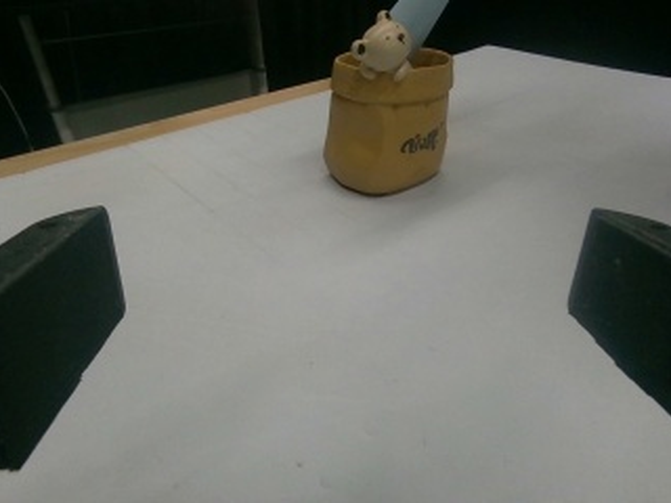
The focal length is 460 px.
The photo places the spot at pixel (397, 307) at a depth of 21.2 cm.
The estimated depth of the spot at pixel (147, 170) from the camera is 33.8 cm.
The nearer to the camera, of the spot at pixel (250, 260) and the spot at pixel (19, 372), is the spot at pixel (19, 372).
